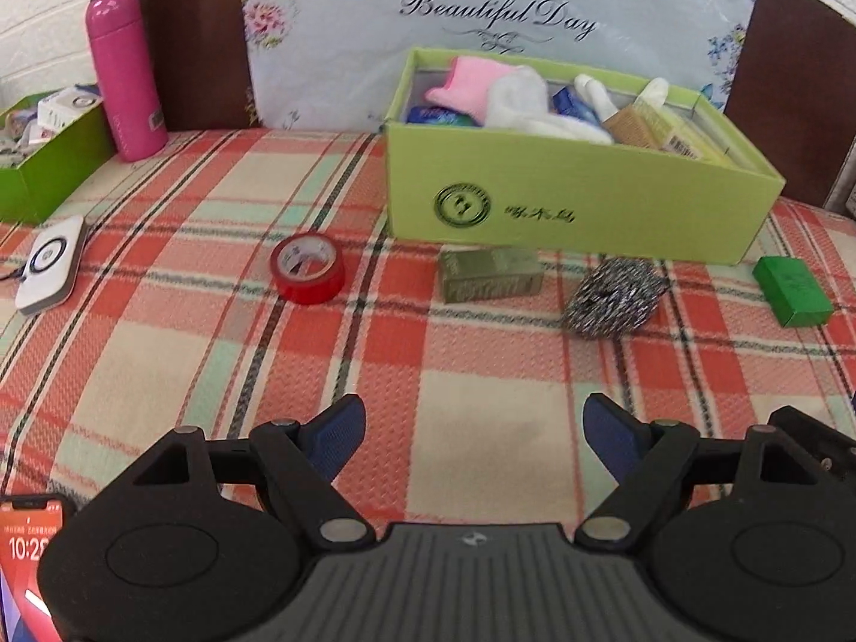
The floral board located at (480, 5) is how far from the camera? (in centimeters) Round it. 33 cm.
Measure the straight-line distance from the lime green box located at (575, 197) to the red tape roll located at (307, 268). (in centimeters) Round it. 17 cm.
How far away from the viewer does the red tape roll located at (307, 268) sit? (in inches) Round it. 10 in.
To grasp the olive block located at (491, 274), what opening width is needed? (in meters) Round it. 0.03 m.
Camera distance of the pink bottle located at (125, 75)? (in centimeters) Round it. 30 cm.
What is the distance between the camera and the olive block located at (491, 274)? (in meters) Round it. 0.26 m.
